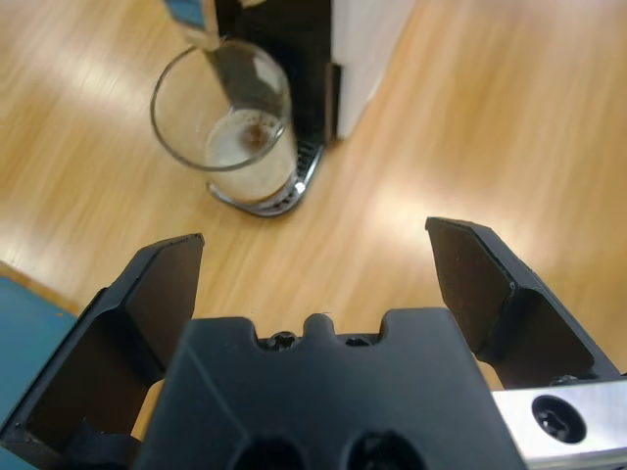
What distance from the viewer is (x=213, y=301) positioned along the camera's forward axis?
241 mm

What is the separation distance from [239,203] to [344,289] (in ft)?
0.355

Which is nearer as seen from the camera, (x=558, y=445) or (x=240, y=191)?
(x=558, y=445)

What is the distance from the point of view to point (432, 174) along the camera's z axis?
9.90 inches

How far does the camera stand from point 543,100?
10.19 inches

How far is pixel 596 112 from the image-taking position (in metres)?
0.256

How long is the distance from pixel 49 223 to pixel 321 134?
0.250 m

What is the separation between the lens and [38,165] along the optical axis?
0.259m

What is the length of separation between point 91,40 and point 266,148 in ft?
0.915

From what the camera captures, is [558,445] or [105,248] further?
[105,248]

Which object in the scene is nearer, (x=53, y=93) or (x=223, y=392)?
(x=223, y=392)

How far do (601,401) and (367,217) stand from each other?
0.679ft

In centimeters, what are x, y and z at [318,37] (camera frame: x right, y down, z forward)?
(0.0, -10.0, 13.3)

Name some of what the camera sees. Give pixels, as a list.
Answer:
- coffee [250,147]

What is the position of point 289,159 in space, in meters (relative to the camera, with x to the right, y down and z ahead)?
(-0.019, -0.060, 0.185)

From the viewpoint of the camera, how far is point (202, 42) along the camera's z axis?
123mm

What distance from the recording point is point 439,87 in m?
0.262

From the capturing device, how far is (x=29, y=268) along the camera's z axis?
0.813 feet
